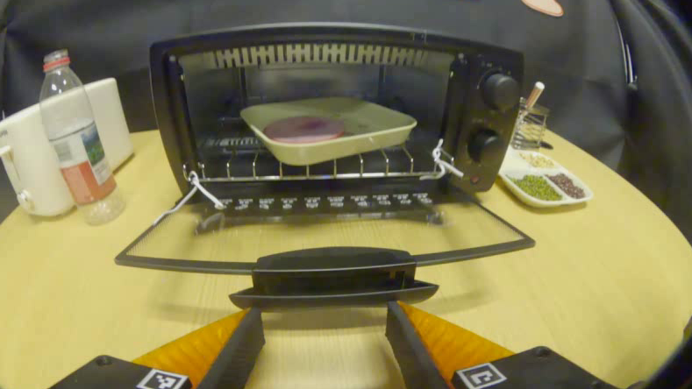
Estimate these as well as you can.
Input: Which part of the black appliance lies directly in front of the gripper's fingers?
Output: The door handle.
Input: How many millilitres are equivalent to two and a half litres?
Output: 2,500 millilitres.
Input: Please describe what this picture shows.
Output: A black toaster oven with its glass door lowered stands on a light wooden table, with a shallow tray holding a round reddish item inside, a plastic bottle and a white appliance to the left, and a divided tray of small items to the right.
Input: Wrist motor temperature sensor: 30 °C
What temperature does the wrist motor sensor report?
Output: The wrist motor sensor reports a temperature of 30 °C.
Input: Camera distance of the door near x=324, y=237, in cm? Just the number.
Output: 26.0
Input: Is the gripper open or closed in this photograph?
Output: It is open.
